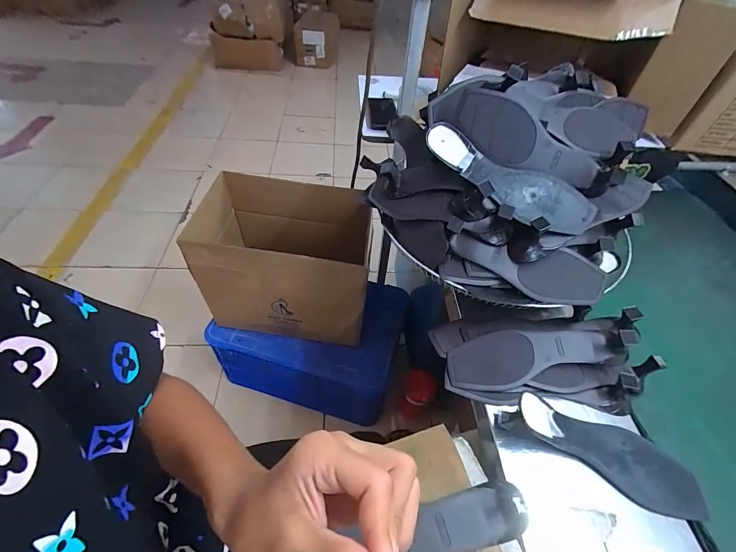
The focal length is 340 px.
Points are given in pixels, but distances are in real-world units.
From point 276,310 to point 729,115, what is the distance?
1.244m

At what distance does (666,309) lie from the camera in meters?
0.595

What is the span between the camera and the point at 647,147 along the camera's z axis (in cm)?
86.3

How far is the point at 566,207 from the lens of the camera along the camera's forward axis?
46.2 centimetres

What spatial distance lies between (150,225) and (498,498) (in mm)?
1948

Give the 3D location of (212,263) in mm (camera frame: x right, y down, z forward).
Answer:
(-370, -30, 797)

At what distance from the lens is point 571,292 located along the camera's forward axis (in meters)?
0.463

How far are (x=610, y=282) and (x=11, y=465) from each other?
640 millimetres

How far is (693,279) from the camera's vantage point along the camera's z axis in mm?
652

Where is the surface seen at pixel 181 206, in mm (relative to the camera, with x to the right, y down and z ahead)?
(-1029, -385, 1854)

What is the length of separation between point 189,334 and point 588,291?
164.4 centimetres

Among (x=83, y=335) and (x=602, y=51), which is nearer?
(x=83, y=335)

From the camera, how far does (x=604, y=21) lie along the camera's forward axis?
0.850m

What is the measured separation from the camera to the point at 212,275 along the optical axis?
854mm

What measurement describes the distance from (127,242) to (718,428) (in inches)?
83.46

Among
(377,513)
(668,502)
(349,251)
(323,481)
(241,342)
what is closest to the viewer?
(377,513)

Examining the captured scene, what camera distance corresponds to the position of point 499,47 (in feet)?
3.244

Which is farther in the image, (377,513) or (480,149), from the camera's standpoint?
(480,149)

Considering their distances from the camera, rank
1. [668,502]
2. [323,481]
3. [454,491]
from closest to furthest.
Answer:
[323,481] → [454,491] → [668,502]

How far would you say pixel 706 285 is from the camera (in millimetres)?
651

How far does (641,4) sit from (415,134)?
71.6cm

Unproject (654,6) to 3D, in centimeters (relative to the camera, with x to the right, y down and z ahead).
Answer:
(66.2, -62.4, 77.7)

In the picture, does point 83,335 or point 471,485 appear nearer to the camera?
point 83,335
